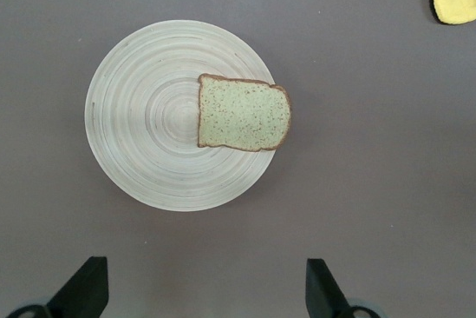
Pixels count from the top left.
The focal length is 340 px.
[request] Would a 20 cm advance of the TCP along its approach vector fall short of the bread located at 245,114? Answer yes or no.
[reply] yes
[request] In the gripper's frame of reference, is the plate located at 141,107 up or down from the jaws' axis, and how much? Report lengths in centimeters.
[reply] 7.7 cm up
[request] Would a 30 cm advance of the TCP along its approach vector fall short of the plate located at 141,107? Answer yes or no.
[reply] yes
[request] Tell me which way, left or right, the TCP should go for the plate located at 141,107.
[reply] left
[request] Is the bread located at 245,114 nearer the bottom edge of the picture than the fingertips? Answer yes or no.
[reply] no
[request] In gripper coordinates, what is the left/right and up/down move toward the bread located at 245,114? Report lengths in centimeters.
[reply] 3.4 cm right, 6.7 cm up
